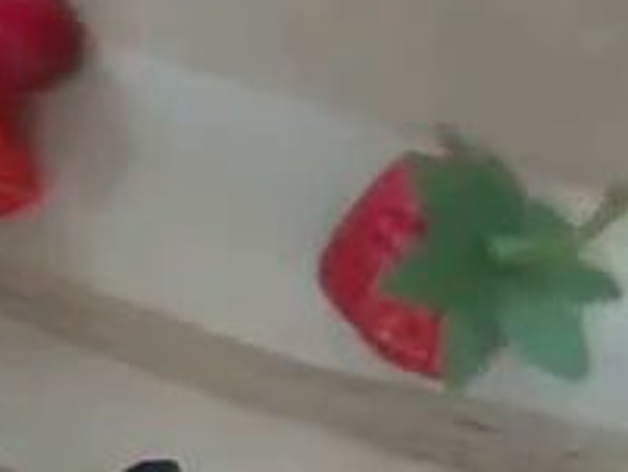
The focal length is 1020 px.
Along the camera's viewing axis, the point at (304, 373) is 0.18 m out.
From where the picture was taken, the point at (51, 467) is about 0.20 m away.
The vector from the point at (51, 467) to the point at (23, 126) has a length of 0.07 m.
